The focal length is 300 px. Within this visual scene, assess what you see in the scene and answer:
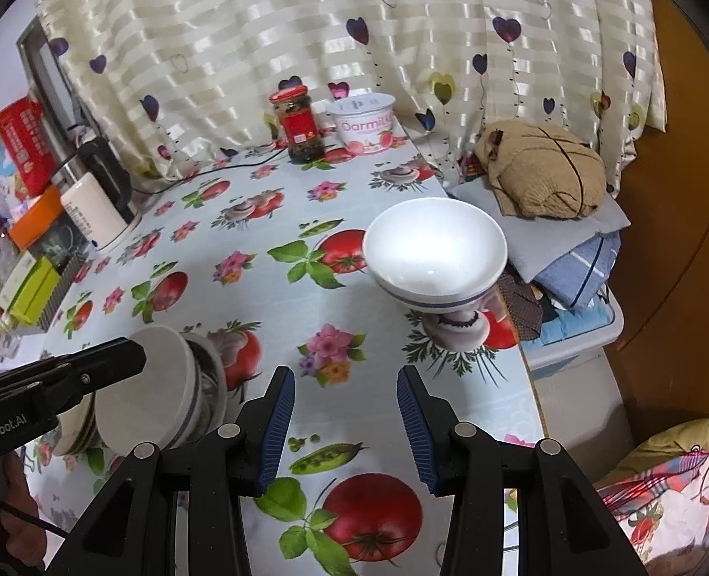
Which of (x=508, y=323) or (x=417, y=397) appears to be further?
(x=508, y=323)

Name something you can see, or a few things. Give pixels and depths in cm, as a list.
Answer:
- jar [298,126]: 42.3 cm
- footed bowl [434,255]: 26.1 cm

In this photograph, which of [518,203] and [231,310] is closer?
[231,310]

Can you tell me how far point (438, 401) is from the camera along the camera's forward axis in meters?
0.092

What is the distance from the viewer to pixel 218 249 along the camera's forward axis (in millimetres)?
366

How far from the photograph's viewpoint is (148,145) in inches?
20.33

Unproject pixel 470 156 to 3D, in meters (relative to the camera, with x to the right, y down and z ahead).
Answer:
(0.278, -0.314, 0.612)

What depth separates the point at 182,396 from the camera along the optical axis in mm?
161

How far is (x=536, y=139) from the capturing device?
0.449 m

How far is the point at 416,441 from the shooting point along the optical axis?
8.5 cm

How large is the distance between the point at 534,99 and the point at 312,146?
555 millimetres

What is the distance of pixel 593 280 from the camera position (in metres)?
0.450

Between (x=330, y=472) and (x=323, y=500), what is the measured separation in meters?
0.022

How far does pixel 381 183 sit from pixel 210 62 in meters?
0.443

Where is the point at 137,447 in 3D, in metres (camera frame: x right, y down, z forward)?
(-0.063, 0.046, 0.059)

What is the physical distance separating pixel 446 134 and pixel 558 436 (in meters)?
0.894

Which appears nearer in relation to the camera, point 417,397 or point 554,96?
point 417,397

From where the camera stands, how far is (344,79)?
0.489 m
